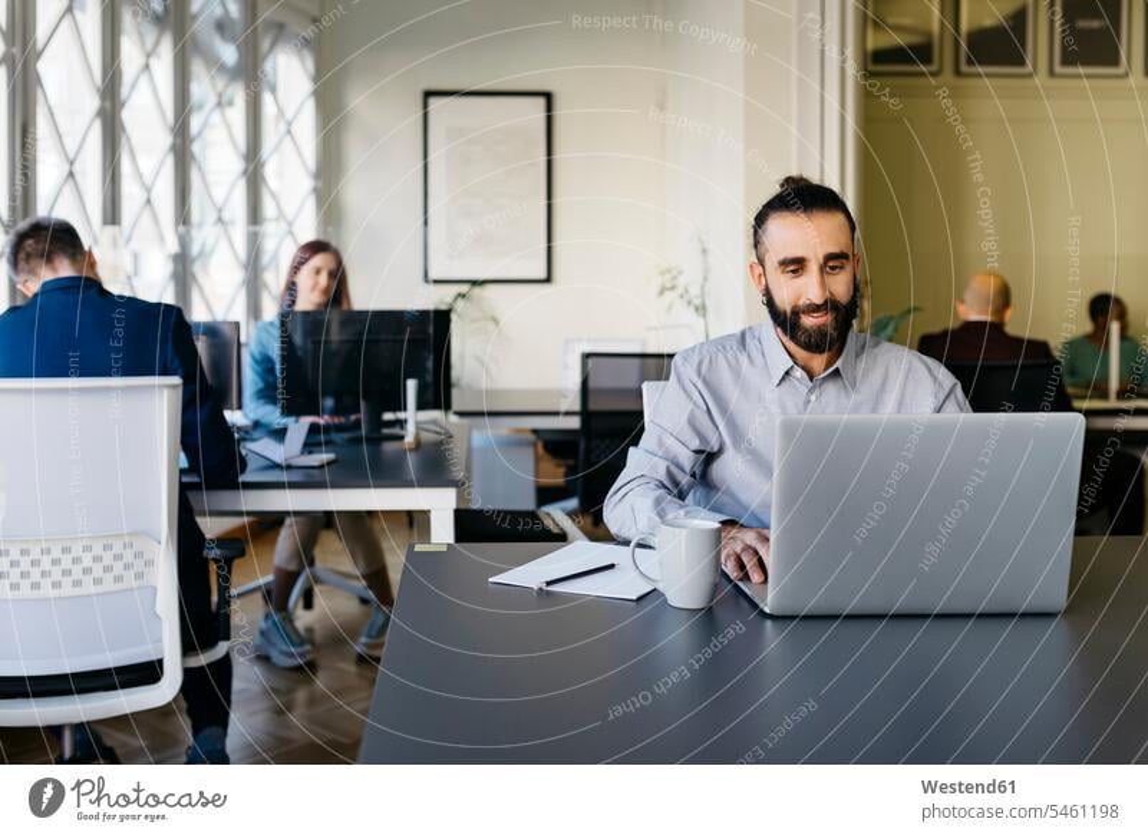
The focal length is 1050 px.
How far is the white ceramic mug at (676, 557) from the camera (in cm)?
110.8
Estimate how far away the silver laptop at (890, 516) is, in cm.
102.3
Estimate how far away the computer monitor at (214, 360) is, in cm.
312.7
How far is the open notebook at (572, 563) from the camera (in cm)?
125.9
